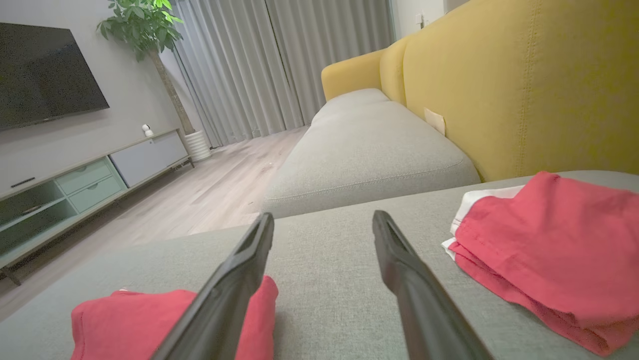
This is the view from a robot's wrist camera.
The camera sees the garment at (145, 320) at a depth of 0.2 m.
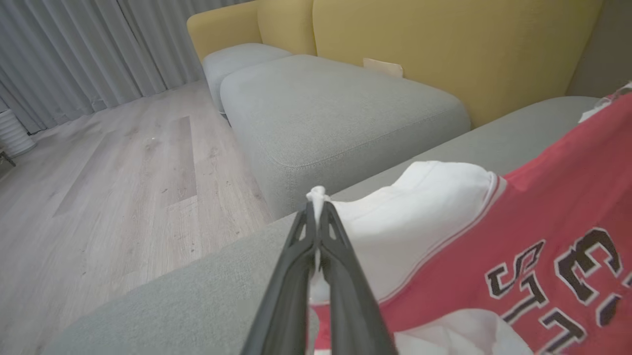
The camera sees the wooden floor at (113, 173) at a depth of 1.4 m.
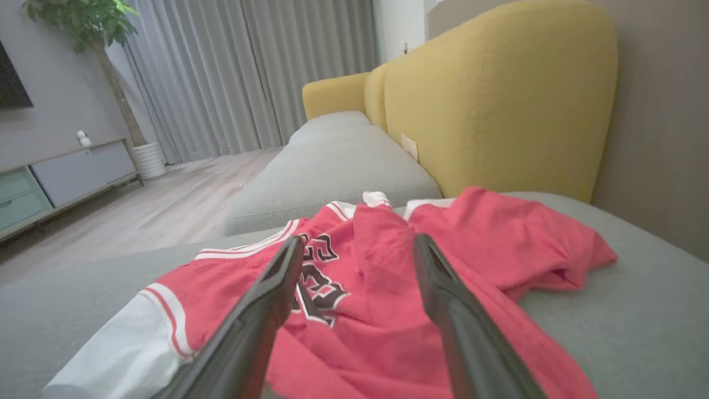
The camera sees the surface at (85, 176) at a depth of 2.1 m.
